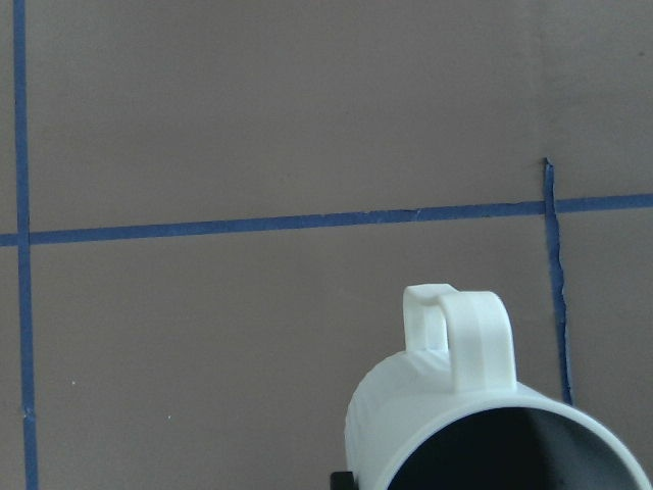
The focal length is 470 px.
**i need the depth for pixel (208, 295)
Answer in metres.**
0.359 m

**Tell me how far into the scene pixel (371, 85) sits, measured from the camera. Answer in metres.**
0.360 m

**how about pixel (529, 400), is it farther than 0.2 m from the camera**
no

